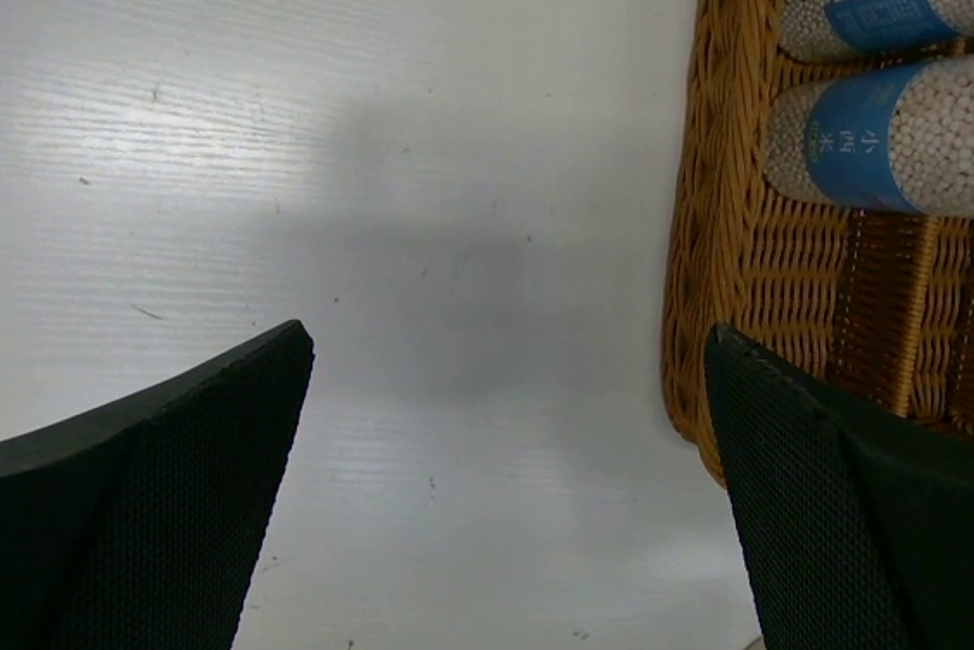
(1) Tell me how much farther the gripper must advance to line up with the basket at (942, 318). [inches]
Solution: Approximately 5.2 in
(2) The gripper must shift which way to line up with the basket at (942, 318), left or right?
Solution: Right
